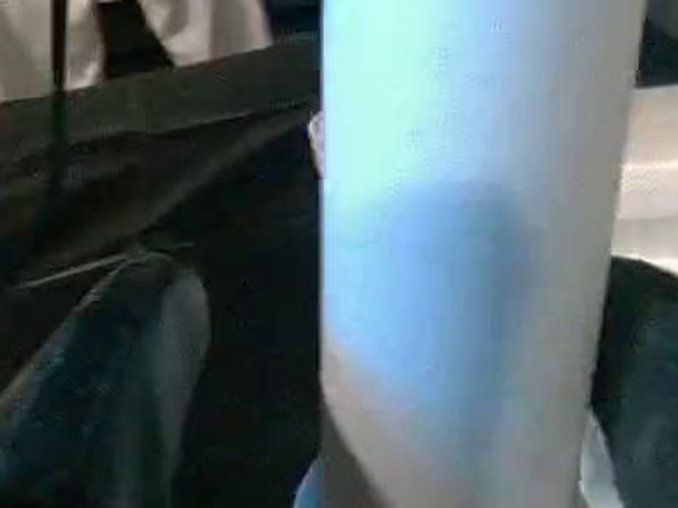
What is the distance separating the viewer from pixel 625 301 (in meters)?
0.084

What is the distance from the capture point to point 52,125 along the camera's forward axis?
2.124 feet

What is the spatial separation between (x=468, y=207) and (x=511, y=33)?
0.058 feet

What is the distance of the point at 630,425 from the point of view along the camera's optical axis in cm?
8.3

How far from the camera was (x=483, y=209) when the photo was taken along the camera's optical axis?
7.0 centimetres

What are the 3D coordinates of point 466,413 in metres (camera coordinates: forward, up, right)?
(0.077, -0.018, 0.014)

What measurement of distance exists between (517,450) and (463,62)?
0.148ft

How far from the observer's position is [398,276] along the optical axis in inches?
2.93

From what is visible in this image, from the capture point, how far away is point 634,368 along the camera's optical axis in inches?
3.25

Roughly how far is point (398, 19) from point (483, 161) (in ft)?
0.054

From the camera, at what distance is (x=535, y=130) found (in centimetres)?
6.8

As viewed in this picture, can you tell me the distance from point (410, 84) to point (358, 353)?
0.103 feet

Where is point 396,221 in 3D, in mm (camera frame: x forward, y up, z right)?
(73, 4, 6)

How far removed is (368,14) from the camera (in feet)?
0.225

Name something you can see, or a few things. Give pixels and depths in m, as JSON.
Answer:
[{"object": "leg", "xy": [476, 250], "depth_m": 0.071}]
